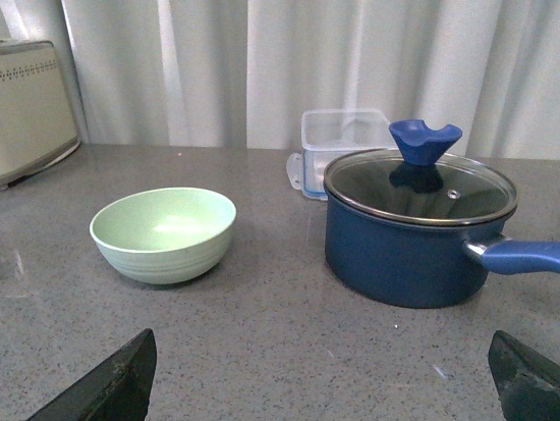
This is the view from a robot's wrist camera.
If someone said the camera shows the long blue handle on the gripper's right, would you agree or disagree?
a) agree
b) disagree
a)
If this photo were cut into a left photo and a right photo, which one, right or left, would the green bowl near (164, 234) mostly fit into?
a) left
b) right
a)
